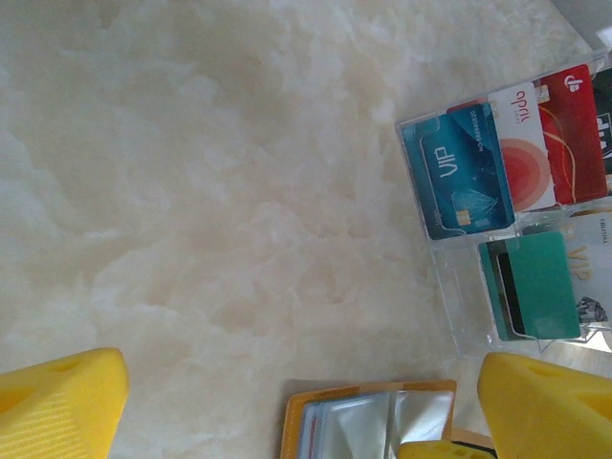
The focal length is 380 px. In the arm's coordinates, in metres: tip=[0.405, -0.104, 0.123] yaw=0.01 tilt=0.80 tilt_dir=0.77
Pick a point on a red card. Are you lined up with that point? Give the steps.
Red card: at (568, 115)
Spot straight below the gripper: (168, 314)
Offset right in the image ≈ 0.227 m
Offset up in the image ≈ 0.122 m
Image right, in the arm's axes = (cos(yaw), sin(yaw)) = (cos(0.01), sin(0.01)) = (1.000, 0.010)
Image up, in the arm's axes = (-sin(yaw), cos(yaw)) = (-0.010, 1.000)
Move = offset right × image right + offset up × image up = 0.227 × (1.000, 0.010) + 0.122 × (-0.010, 1.000) = (0.226, 0.124) m
New position = tip + move = (0.405, -0.104) + (0.226, 0.124) = (0.631, 0.020) m
Distance to move = √(0.226² + 0.124²) = 0.258 m
Lined up (within 0.02 m)? 0.258 ≥ 0.02, so no
